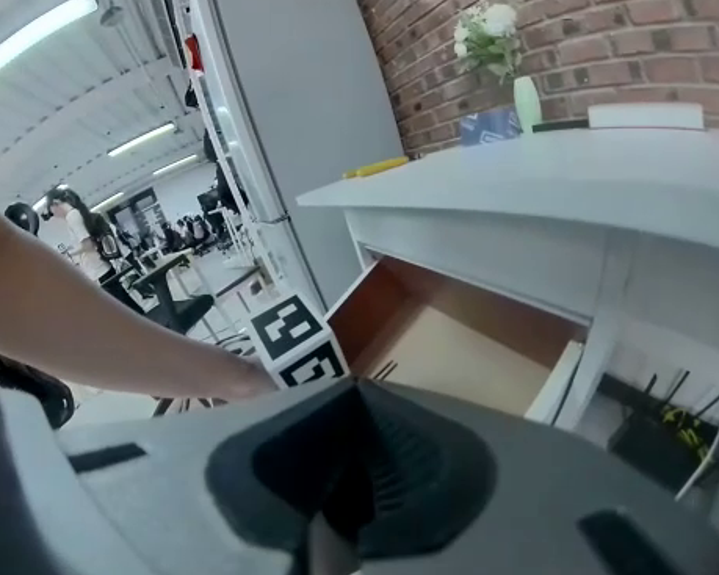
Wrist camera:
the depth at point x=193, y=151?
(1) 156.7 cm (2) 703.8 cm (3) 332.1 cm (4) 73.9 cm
(3)
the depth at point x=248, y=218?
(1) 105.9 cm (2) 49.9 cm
(1)
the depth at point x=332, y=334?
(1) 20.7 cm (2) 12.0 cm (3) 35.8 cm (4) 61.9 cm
(1)
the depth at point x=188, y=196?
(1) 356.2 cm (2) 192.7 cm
(1)
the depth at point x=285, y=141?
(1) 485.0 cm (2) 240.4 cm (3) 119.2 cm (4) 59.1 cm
(4)
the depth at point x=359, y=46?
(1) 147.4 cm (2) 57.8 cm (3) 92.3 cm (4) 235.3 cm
(2)
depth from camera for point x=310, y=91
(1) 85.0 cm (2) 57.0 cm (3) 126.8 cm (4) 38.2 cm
(2)
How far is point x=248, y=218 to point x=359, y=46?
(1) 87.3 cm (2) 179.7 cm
(1)
